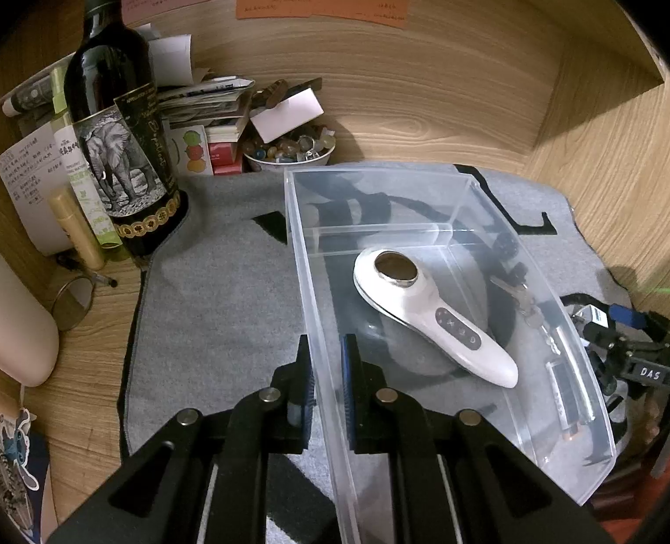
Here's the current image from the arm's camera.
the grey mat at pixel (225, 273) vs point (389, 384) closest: point (389, 384)
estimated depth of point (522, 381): 17 cm
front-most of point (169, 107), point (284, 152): point (169, 107)
